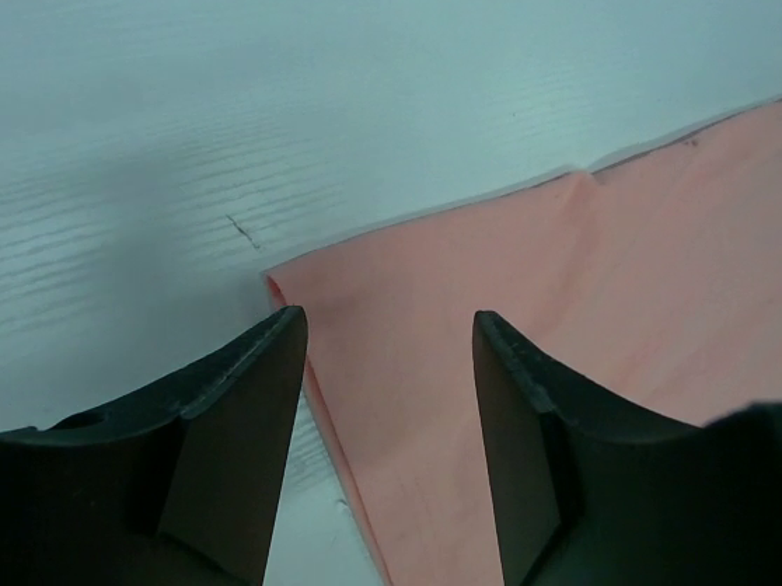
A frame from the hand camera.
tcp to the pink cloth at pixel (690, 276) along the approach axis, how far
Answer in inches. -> 3.9
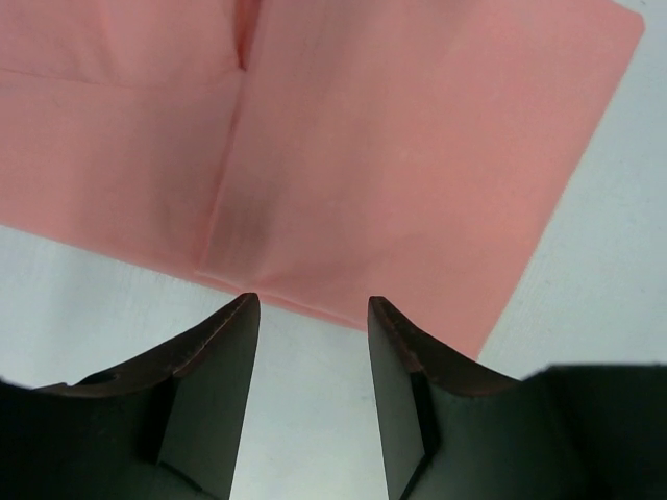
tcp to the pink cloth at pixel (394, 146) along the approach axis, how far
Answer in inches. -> 4.4
